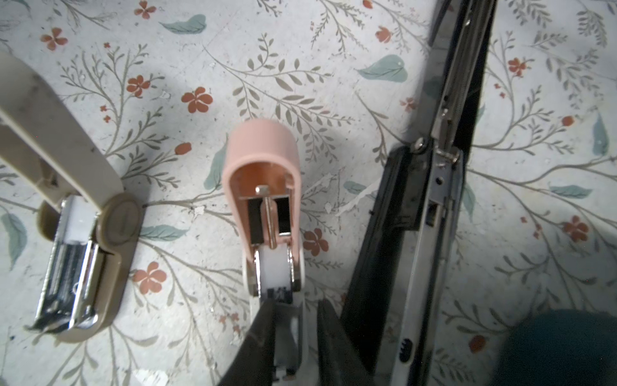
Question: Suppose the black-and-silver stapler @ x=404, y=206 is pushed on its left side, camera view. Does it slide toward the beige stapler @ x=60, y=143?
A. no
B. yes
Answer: A.

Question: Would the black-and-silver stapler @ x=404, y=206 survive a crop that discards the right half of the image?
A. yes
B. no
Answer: B.

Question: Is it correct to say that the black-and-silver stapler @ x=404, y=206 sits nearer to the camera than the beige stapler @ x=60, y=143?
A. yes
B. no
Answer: B.

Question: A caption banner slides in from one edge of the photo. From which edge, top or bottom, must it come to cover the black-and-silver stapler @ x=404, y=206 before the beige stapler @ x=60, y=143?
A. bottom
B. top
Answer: A.

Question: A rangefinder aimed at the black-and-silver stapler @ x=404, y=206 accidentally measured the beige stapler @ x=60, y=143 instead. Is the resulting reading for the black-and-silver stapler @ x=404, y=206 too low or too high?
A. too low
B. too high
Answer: A.

